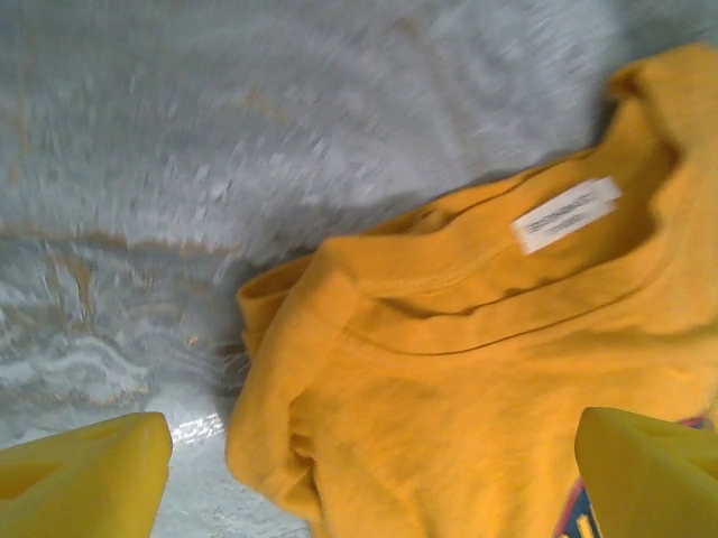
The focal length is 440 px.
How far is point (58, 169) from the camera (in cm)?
12.5
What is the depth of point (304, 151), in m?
0.15
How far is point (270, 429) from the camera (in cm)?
13.5
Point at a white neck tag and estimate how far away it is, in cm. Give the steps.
Location: (567, 214)
Edges: (518, 238), (615, 187)
Size in the image = sqrt((615 - 518)^2 + (238 - 187)^2) = 110 px
True size ≈ 4.7 cm
Distance from the camera = focal length * true size / size in the image = 440 * 4.7 / 110 = 18.8 cm
